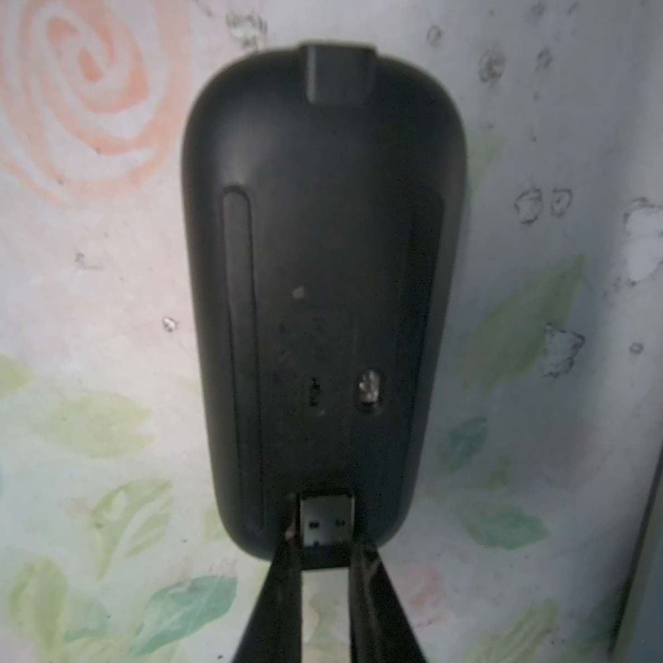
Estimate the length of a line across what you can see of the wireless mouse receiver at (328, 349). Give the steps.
Real size ≈ 5.1 cm
Edges: (200, 359), (438, 341)
Apparent size = sqrt((438 - 200)^2 + (359 - 341)^2) = 239 px
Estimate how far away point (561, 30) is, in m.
0.09
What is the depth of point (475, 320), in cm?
10.8
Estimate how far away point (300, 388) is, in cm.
7.8
